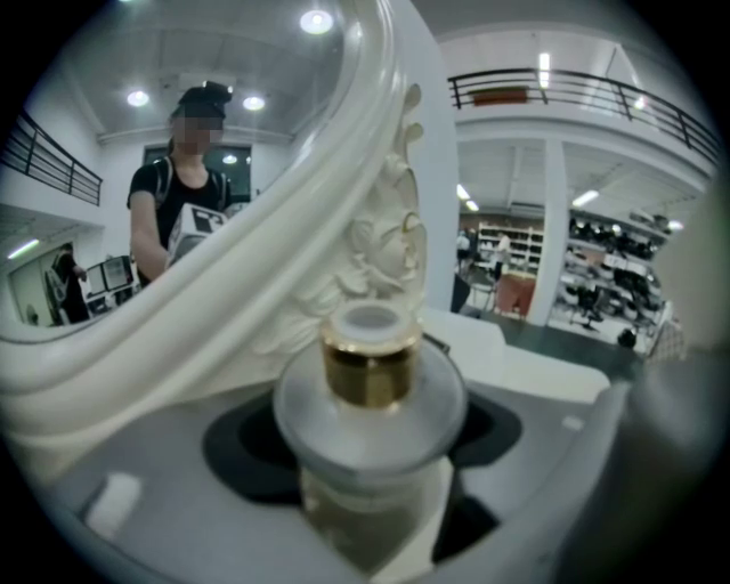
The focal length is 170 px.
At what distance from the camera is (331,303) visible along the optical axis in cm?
12.6

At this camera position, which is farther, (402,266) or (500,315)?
(500,315)

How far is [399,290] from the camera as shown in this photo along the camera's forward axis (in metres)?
0.176

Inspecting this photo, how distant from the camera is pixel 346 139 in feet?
0.314

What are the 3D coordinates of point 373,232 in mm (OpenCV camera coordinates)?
(6, -50, 139)

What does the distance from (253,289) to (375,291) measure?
4.14 inches

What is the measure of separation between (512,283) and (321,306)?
288.1 cm

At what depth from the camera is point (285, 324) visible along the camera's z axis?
0.335 ft

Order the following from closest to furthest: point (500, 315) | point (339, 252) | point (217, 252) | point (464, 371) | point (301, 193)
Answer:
point (217, 252) < point (301, 193) < point (339, 252) < point (464, 371) < point (500, 315)

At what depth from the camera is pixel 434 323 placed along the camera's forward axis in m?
0.240

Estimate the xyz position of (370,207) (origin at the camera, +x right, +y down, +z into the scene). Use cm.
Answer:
(0.3, -7.0, 13.2)

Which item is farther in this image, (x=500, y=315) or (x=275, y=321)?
(x=500, y=315)

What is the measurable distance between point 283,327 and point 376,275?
3.46 inches

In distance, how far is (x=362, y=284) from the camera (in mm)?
145

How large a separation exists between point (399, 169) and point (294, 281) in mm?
142

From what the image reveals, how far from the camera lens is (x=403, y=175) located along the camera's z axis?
0.492ft

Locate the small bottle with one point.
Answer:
(370, 388)

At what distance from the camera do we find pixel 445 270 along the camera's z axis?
62.6 cm
